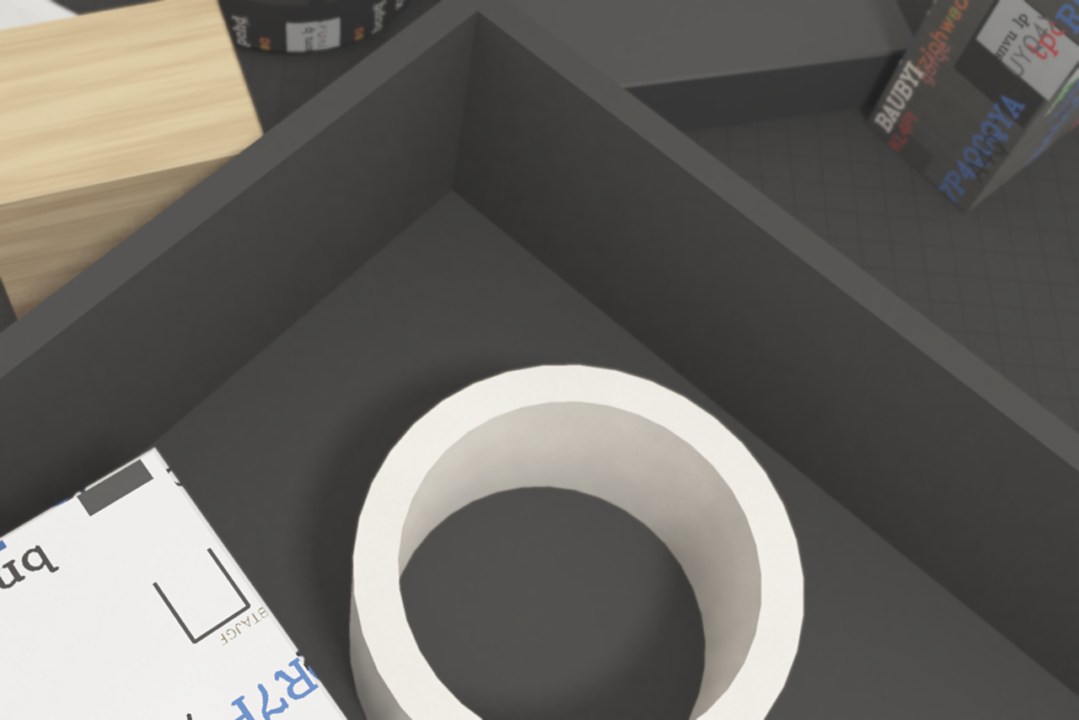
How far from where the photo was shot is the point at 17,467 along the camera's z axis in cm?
28.4

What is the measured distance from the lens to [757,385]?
0.339m

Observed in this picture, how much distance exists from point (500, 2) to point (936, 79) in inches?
5.42

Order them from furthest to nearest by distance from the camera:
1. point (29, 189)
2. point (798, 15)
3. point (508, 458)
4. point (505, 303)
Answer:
point (798, 15)
point (505, 303)
point (508, 458)
point (29, 189)

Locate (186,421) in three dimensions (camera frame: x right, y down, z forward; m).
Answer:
(-0.087, 0.015, 0.334)

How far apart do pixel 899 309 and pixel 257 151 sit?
5.56 inches

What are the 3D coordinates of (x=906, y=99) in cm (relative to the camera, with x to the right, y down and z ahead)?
(10.7, -7.6, 39.6)

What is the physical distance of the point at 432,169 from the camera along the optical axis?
0.357 metres

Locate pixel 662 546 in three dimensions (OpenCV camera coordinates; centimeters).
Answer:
(3.0, 4.6, 33.6)

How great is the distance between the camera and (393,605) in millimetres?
270

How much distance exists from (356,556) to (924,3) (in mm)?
281

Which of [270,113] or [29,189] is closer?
[29,189]

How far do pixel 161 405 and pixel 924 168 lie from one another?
0.232 meters

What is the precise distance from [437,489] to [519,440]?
22 millimetres

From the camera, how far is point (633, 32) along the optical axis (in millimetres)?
385

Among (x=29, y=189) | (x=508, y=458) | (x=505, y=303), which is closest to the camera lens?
(x=29, y=189)

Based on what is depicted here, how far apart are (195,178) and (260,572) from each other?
9.3 centimetres

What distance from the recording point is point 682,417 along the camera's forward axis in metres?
0.299

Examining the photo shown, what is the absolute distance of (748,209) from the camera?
0.299m

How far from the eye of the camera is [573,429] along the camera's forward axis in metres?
0.310

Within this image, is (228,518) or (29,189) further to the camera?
(228,518)

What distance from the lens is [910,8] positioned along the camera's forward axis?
44.1cm
